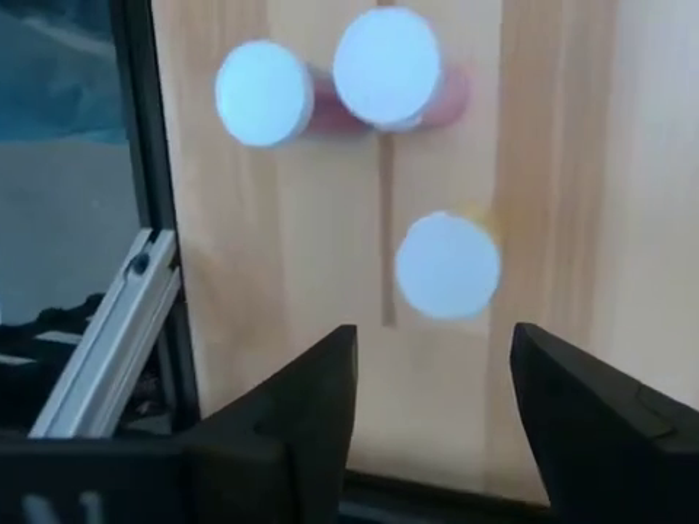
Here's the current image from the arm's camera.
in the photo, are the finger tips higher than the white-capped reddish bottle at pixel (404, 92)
no
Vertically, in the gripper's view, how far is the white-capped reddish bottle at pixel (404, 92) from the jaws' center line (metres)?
up by 0.055 metres
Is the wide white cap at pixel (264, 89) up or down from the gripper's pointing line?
up
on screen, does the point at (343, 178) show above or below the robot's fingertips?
above
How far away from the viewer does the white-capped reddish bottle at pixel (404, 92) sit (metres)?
about 0.110 metres
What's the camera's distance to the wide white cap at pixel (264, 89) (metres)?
about 0.120 metres
